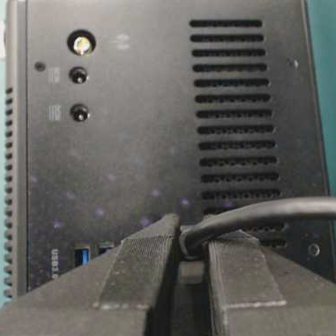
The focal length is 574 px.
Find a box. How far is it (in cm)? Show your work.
Location: (165, 132)
Opposite edges: (6, 147), (323, 147)
Size in the image = 323 − 6 = 317 px
True size ≈ 12.0 cm
Depth = focal length × true size / size in the image = 574 × 12.0 / 317 = 21.7 cm
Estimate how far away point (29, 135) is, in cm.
20.9
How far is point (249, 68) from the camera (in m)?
0.23
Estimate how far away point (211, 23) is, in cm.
22.9
